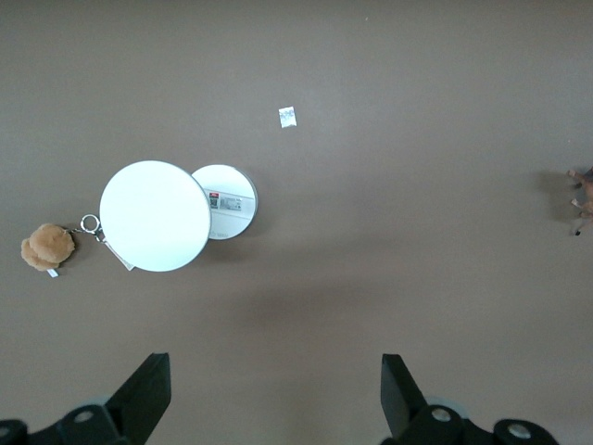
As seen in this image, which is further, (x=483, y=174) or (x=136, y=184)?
(x=483, y=174)

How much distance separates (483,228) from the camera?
60.6 cm

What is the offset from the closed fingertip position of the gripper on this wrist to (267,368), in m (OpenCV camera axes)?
(-0.047, 0.191, 0.475)

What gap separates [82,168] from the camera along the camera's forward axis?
0.579 m

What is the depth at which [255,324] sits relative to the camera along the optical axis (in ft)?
2.052

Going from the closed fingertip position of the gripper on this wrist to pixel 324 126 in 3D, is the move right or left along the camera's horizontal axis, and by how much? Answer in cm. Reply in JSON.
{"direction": "right", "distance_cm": 5.1}

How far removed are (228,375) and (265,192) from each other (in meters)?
0.335

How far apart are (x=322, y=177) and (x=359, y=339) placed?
29.1cm

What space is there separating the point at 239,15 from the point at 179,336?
53.7cm

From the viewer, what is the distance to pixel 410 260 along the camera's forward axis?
2.010 ft

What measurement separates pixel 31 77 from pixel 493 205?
77.2cm

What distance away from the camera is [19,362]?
2.064ft

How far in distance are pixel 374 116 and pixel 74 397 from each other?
0.718m

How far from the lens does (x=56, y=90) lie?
56.0cm

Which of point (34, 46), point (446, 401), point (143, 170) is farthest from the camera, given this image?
point (446, 401)

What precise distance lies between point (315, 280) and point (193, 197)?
306 millimetres

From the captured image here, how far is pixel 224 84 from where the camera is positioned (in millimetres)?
563

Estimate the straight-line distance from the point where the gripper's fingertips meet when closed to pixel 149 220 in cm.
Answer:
26.5

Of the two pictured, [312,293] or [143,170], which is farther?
[312,293]

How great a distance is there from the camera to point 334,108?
0.572 meters

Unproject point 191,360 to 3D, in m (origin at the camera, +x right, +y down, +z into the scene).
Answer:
(-0.192, 0.237, 0.634)

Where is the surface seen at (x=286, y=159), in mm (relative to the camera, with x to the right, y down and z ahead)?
(-21, -108, 584)

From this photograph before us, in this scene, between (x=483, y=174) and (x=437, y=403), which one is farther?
(x=437, y=403)

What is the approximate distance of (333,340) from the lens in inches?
24.90

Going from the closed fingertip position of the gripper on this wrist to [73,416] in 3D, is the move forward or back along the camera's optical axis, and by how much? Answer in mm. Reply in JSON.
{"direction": "back", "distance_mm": 61}

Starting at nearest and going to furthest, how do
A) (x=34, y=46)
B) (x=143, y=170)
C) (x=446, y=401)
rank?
(x=143, y=170), (x=34, y=46), (x=446, y=401)

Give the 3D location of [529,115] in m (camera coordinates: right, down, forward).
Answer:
(0.374, -0.181, 0.579)
